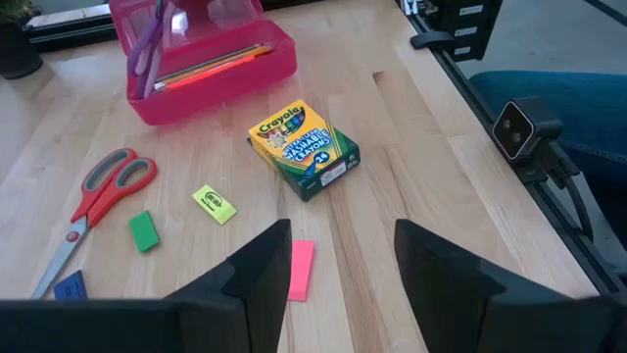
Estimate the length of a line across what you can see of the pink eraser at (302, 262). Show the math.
Real size ~ 5.0 cm
Opposite edges: (299, 301), (304, 241)
Size in pixels = sqrt((304 - 299)**2 + (301 - 241)**2) = 60 px
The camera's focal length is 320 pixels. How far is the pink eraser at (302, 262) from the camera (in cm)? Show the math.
Distance from the camera = focal length * real size / size in pixels = 320 * 5.0 / 60 = 26.7 cm
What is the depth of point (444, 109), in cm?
36.4
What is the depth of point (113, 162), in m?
0.372
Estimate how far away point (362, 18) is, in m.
0.520
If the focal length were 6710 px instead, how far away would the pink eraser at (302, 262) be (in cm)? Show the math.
Distance from the camera = focal length * real size / size in pixels = 6710 * 5.0 / 60 = 559.2 cm
